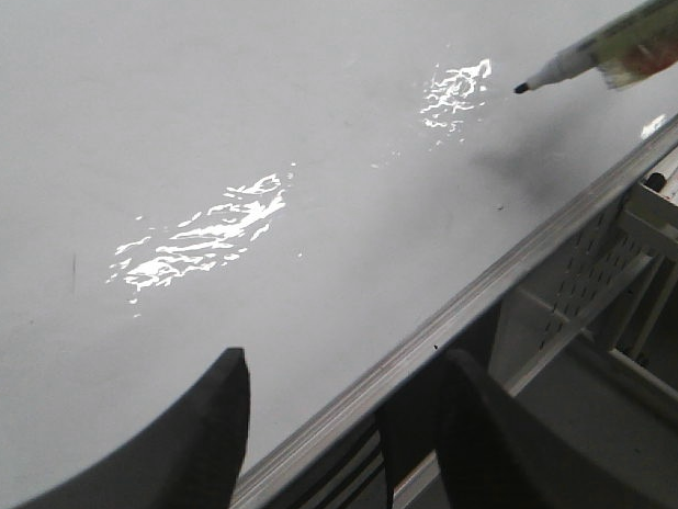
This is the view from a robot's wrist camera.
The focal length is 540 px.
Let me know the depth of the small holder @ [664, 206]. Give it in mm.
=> 555 millimeters
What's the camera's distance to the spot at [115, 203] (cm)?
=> 24.5 centimeters
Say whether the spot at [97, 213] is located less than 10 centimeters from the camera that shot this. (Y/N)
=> N
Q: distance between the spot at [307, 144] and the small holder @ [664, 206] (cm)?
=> 44.3 centimeters
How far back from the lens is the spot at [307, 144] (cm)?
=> 28.4 centimeters
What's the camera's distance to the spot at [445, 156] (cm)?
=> 32.3 centimeters
